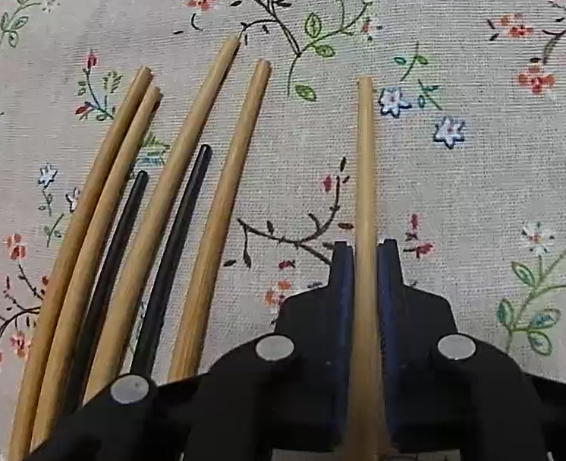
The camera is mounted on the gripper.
what depth is pixel <202, 408> at Answer: 72 mm.
What's the depth to pixel <30, 121>? Answer: 160 mm.
depth of pixel <55, 16> Answer: 160 mm.
